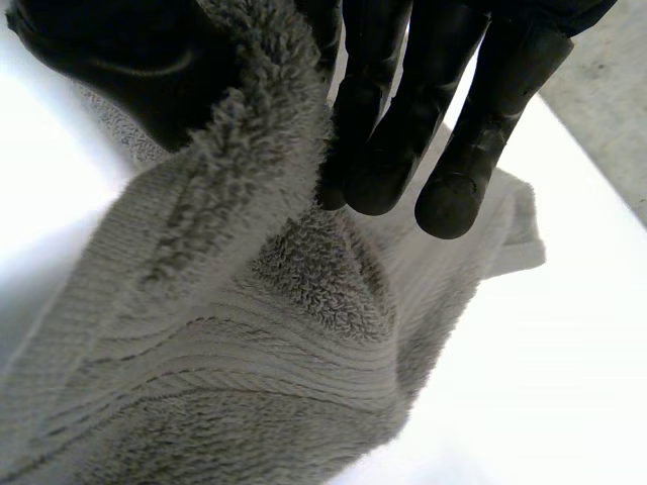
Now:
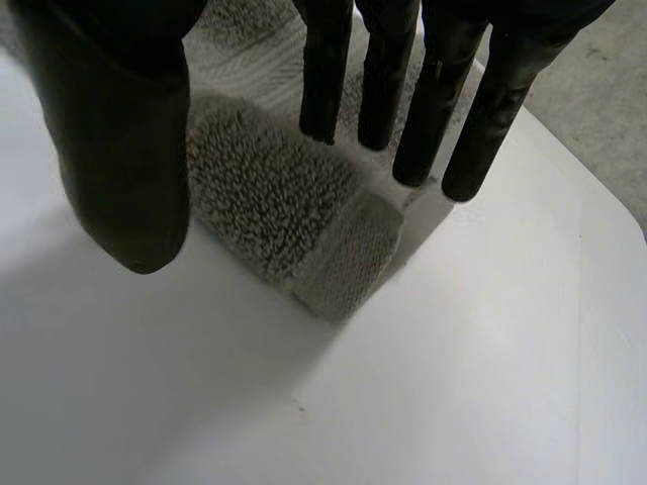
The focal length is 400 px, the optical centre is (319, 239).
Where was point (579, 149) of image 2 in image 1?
out of view
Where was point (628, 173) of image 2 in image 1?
out of view
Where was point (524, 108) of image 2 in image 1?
[630, 213]
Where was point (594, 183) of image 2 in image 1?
out of view
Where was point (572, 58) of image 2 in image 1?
out of view
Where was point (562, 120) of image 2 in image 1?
out of view
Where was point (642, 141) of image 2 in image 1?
out of view
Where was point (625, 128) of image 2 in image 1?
out of view
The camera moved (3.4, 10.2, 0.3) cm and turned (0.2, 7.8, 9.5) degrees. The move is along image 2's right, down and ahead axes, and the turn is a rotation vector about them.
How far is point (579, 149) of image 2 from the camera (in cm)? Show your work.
In image 1: out of view, so can't triangulate
Depth by eye ≈ 60.6 cm
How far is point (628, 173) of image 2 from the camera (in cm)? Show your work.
In image 1: out of view, so can't triangulate
Depth by eye ≈ 58.8 cm
